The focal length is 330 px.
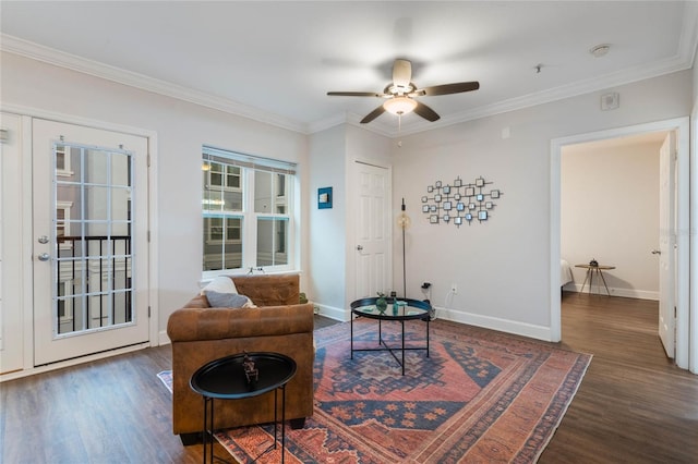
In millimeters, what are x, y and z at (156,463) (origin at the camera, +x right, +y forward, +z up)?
(-996, 1719, -1199)

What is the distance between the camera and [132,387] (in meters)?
2.53

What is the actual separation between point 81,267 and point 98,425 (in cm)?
160

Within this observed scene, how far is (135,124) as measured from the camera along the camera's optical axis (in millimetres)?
3309

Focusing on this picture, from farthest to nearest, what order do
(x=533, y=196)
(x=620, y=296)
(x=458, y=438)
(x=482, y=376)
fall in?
(x=620, y=296) > (x=533, y=196) > (x=482, y=376) > (x=458, y=438)

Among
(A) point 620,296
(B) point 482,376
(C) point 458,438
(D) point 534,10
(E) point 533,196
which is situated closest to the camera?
(C) point 458,438

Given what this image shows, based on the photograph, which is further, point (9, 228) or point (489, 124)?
point (489, 124)

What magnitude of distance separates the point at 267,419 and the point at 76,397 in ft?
5.08

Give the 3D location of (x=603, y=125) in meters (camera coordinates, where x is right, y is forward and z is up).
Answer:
(2.54, 3.31, 1.06)

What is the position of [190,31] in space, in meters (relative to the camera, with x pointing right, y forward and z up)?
(-1.22, 2.56, 1.55)

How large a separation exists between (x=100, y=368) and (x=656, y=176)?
797cm

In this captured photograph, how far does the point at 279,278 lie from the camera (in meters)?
3.35

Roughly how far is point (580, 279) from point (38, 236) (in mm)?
7891

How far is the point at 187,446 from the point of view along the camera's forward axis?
73.2 inches

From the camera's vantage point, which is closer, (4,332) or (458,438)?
(458,438)

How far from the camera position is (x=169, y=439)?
191 cm

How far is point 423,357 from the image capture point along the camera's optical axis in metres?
3.08

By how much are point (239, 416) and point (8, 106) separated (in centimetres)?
305

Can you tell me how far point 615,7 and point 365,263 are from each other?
3.53 m

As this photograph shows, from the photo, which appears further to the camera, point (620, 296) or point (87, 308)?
point (620, 296)

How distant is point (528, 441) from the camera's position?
6.19ft

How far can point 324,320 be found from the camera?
4.39 meters

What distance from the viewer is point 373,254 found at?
15.9 ft
